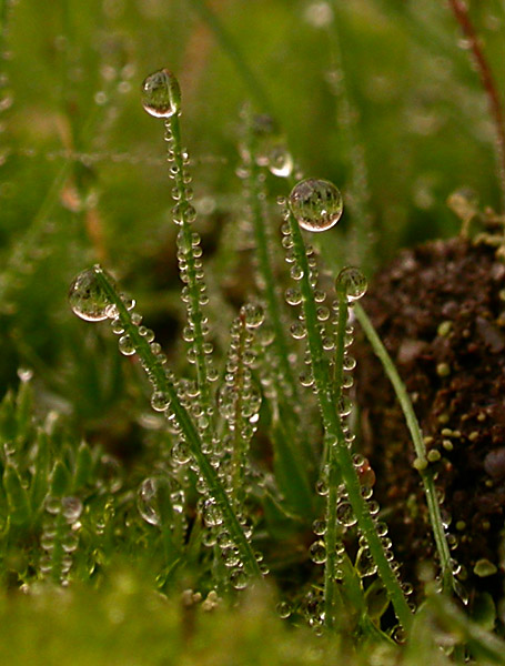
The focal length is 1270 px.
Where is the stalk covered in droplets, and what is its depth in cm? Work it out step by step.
Location: (326, 387)
Endpoints: (296, 188), (403, 624)
Span in pixels = sqrt((403 - 296)**2 + (624 - 188)**2) = 449 px
Real span ~ 1.6 cm
Depth = focal length * real span / span in pixels = 1270 * 1.6 / 449 = 4.5 cm
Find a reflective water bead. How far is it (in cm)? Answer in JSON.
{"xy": [315, 204], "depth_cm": 4.6}
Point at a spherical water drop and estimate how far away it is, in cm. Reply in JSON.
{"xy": [89, 296], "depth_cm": 4.6}
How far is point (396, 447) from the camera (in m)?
0.06
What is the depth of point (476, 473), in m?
0.05
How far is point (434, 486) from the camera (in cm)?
5.1
